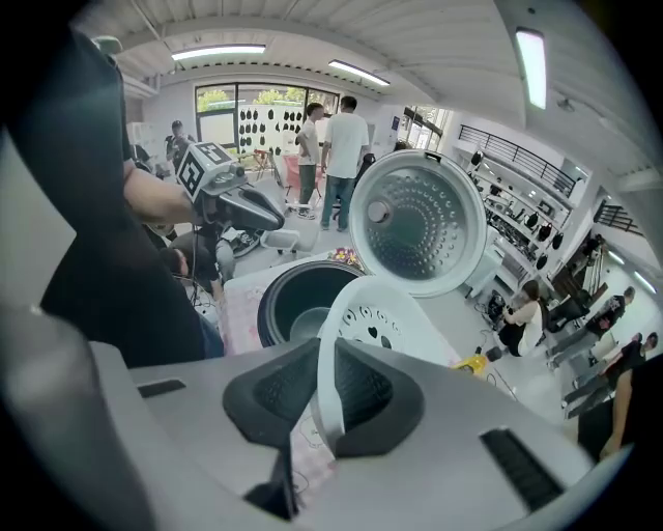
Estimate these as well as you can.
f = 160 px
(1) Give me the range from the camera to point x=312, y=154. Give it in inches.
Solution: 76.3
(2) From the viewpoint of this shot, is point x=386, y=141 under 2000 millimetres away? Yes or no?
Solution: no
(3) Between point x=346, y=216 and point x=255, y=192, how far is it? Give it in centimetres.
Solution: 224.9
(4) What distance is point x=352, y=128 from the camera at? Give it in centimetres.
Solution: 146.5
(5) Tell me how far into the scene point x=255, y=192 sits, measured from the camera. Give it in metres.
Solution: 0.258
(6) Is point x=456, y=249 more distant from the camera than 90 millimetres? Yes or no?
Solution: yes
